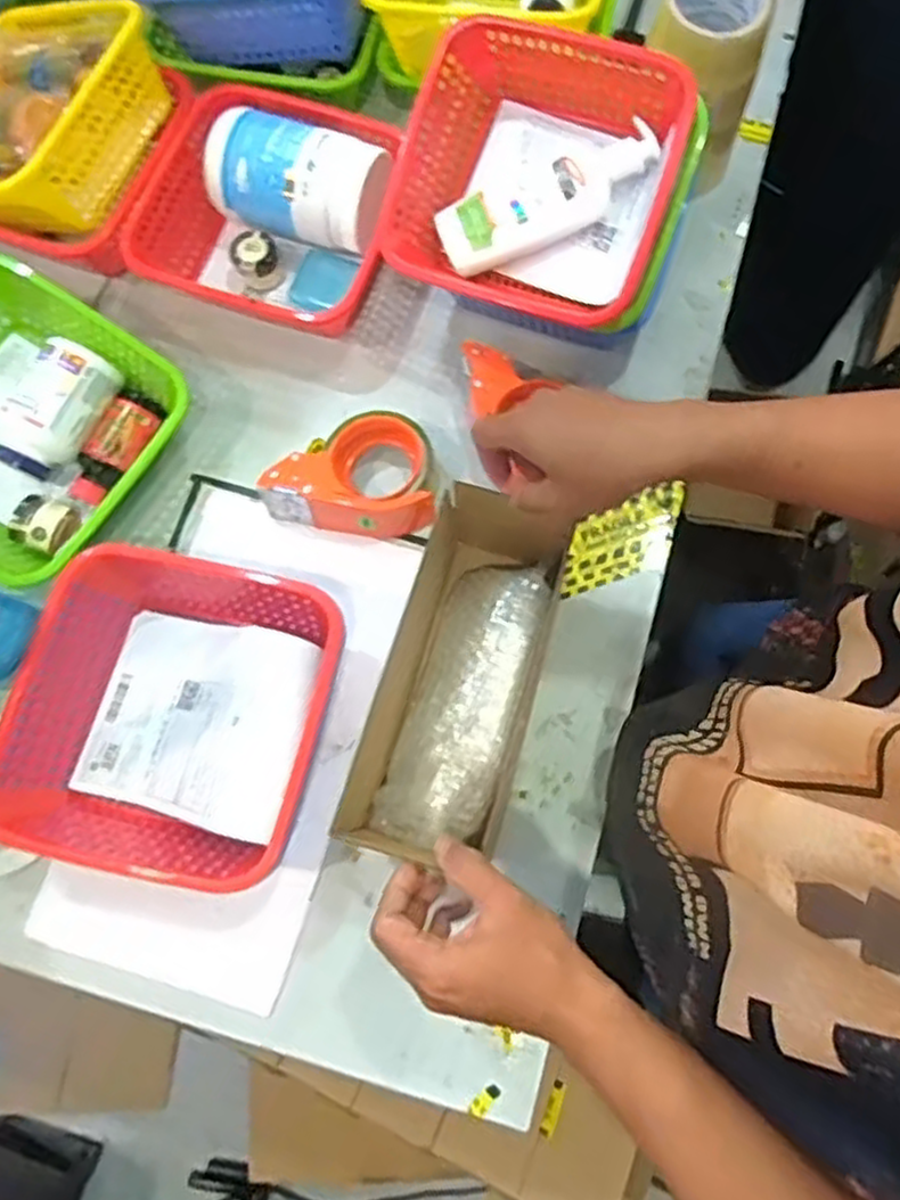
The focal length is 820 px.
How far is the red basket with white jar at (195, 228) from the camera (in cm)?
78.8
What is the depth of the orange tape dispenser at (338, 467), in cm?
73.4
